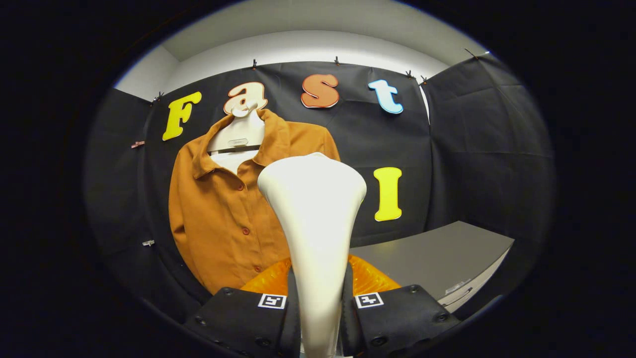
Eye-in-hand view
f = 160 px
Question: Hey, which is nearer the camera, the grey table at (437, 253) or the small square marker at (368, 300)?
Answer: the small square marker

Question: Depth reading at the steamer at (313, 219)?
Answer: about 0.110 meters

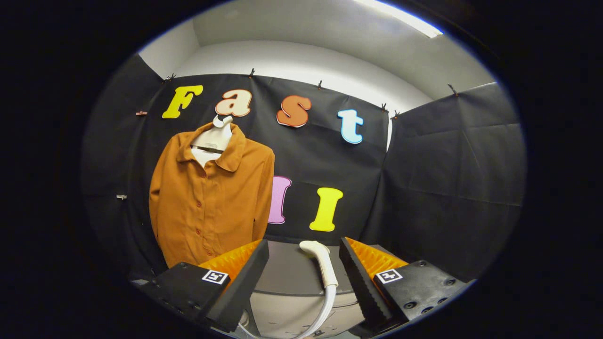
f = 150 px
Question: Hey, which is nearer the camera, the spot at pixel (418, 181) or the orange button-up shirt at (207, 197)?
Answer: the orange button-up shirt at (207, 197)

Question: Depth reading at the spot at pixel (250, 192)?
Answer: about 0.416 meters

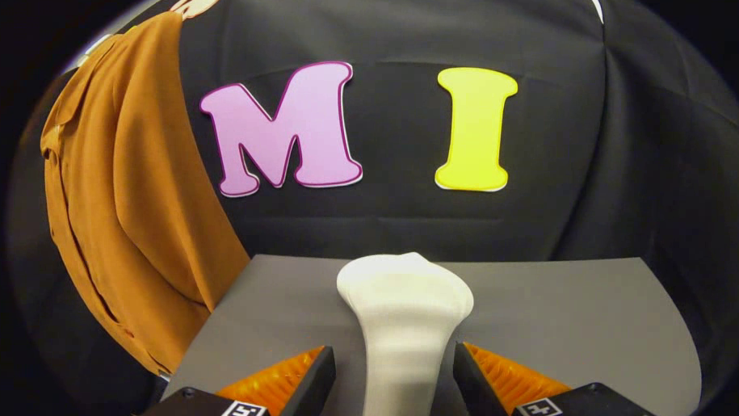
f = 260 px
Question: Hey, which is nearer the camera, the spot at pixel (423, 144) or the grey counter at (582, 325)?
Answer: the grey counter at (582, 325)

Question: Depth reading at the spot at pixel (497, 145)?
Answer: about 0.520 meters

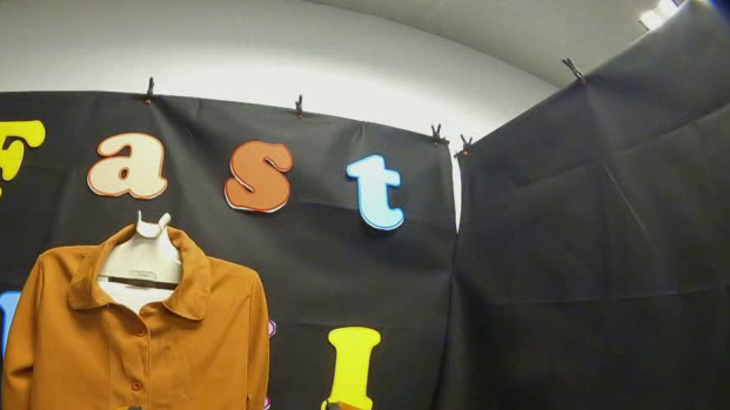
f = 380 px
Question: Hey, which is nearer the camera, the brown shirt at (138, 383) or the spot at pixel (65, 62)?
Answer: the brown shirt at (138, 383)

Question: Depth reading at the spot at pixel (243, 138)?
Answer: about 1.115 meters

